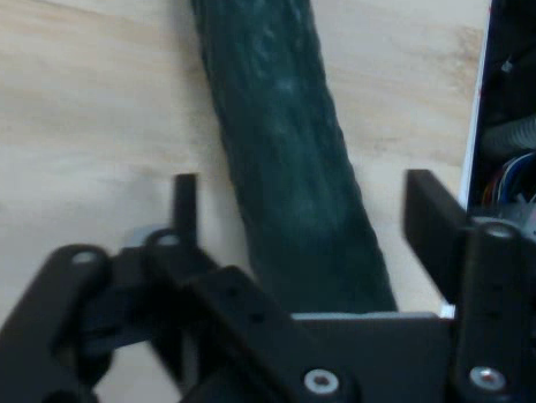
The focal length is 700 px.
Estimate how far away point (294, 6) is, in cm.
19.6
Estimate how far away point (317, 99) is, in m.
0.192
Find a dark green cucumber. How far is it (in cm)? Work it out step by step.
Position in the image: (336, 263)
Edge pixels: (213, 98), (323, 71)
Size in pixels = sqrt((323 - 213)^2 + (98 - 71)^2) = 113 px
Real size: about 3.2 cm
Depth = focal length * real size / size in pixels = 700 * 3.2 / 113 = 19.8 cm
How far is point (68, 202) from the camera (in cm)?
21.6
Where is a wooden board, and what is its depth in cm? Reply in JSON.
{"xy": [16, 105], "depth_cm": 22.0}
